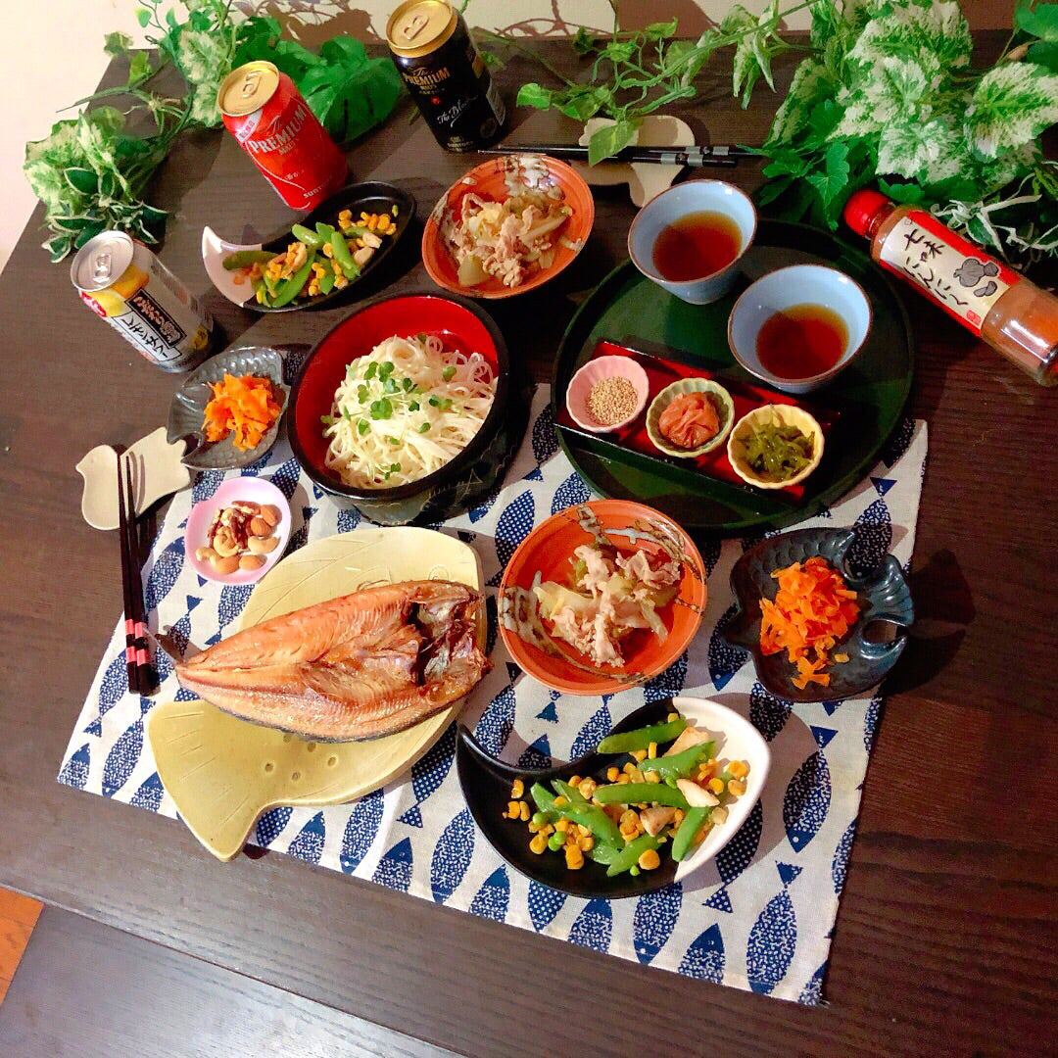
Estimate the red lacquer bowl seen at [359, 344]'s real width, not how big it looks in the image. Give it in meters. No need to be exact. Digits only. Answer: 0.17
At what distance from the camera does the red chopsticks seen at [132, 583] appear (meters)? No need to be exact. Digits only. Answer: 0.82
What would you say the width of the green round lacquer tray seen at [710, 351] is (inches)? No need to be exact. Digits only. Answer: 10
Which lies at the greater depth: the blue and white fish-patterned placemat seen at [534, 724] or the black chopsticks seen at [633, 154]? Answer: black chopsticks
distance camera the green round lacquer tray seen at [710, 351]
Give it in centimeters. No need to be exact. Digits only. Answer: 76
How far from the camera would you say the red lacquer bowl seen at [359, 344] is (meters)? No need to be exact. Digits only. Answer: 0.82
